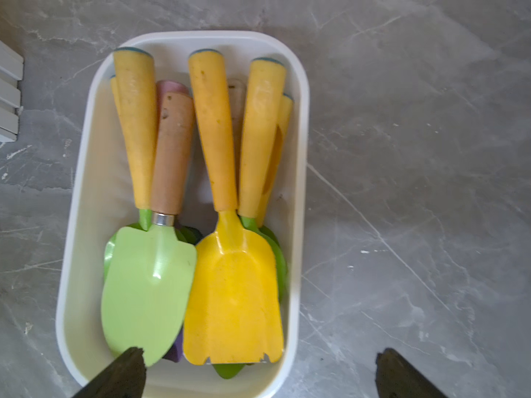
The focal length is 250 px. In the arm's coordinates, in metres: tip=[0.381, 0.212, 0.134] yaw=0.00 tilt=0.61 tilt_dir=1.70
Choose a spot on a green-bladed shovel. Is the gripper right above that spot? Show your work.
Green-bladed shovel: at (148, 288)
Where the gripper would land: (264, 314)
Error right in the image ~ -0.090 m
Error up in the image ~ 0.014 m
Image right, in the arm's axes = (cos(yaw), sin(yaw)) = (cos(0.00), sin(0.00)) = (1.000, 0.000)
Image up, in the arm's axes = (-sin(yaw), cos(yaw)) = (0.000, 1.000)
Move = error right * image right + error up * image up = -0.090 * (1.000, 0.000) + 0.014 * (0.000, 1.000) = (-0.090, 0.014) m
New position = tip + move = (0.381, 0.212) + (-0.090, 0.014) = (0.291, 0.226) m
Distance to move = sqrt((-0.090)**2 + 0.014**2) = 0.091 m
Lined up (within 0.02 m)? 0.091 >= 0.02, so no
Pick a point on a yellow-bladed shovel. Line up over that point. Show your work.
Yellow-bladed shovel: at (233, 288)
Where the gripper would land: (264, 314)
Error right in the image ~ -0.022 m
Error up in the image ~ 0.016 m
Image right, in the arm's axes = (cos(yaw), sin(yaw)) = (cos(0.00), sin(0.00)) = (1.000, 0.000)
Image up, in the arm's axes = (-sin(yaw), cos(yaw)) = (0.000, 1.000)
Move = error right * image right + error up * image up = -0.022 * (1.000, 0.000) + 0.016 * (0.000, 1.000) = (-0.022, 0.016) m
New position = tip + move = (0.381, 0.212) + (-0.022, 0.016) = (0.359, 0.228) m
Distance to move = sqrt((-0.022)**2 + 0.016**2) = 0.027 m
Lined up already (within 0.02 m)? 0.027 >= 0.02, so no
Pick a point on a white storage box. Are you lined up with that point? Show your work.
White storage box: at (300, 152)
Where the gripper would land: (264, 314)
Error right in the image ~ 0.026 m
Error up in the image ~ 0.104 m
Image right, in the arm's axes = (cos(yaw), sin(yaw)) = (cos(0.00), sin(0.00)) = (1.000, 0.000)
Image up, in the arm's axes = (-sin(yaw), cos(yaw)) = (0.000, 1.000)
Move = error right * image right + error up * image up = 0.026 * (1.000, 0.000) + 0.104 * (0.000, 1.000) = (0.026, 0.104) m
New position = tip + move = (0.381, 0.212) + (0.026, 0.104) = (0.407, 0.316) m
Distance to move = sqrt(0.026**2 + 0.104**2) = 0.107 m
Lined up (within 0.02 m)? 0.107 >= 0.02, so no
